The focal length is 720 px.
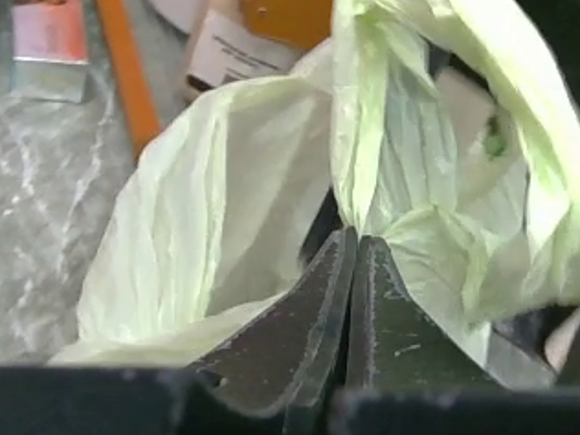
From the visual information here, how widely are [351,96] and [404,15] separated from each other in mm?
19

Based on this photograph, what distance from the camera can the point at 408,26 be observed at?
14.1cm

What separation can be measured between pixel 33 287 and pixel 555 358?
36.3 cm

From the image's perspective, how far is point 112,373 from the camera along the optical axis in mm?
36

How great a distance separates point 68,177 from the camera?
1.661ft

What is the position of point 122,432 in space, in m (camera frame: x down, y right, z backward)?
(0.010, -0.007, -0.035)

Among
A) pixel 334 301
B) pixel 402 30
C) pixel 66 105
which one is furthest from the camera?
pixel 66 105

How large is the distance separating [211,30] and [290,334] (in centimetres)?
42.5

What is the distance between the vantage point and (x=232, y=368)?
84 mm

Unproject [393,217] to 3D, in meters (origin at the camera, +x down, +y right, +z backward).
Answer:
(0.000, 0.022, -0.149)

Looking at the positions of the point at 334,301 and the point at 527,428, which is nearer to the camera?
the point at 527,428

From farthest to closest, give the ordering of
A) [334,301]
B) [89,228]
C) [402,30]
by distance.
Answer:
[89,228] > [402,30] > [334,301]

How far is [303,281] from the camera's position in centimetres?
11.6

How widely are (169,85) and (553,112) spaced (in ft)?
1.57

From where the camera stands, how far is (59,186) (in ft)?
1.64

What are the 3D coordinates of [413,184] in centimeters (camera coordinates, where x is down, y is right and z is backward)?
(-0.7, 2.6, -14.9)

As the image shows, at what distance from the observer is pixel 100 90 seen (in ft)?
1.84

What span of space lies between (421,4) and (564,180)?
1.75 inches

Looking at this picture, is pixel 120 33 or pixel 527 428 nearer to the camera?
pixel 527 428

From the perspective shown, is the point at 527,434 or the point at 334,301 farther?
the point at 334,301

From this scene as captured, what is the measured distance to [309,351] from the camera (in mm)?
89

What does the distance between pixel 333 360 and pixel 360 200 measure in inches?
2.38

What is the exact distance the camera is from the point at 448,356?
0.278 ft
